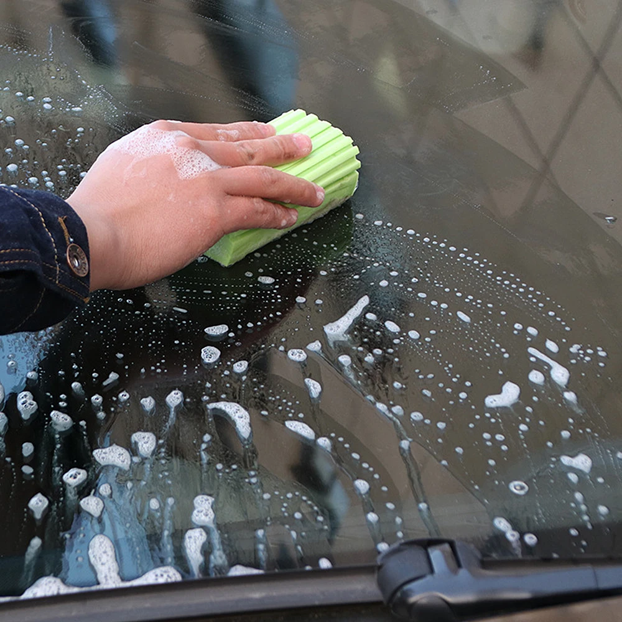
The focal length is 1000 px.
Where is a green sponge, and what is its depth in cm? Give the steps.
Pixel: (311, 167)
Endpoints: (226, 265), (343, 134)
Apparent size = √((343 - 226)² + (265 - 134)²) = 176 px
Actual size ≈ 12.7 cm
Distance from the camera = focal length × actual size / apparent size = 1000 × 12.7 / 176 = 72.2 cm
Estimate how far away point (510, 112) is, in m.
0.817
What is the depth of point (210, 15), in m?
0.921
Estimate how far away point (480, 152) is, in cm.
78.4
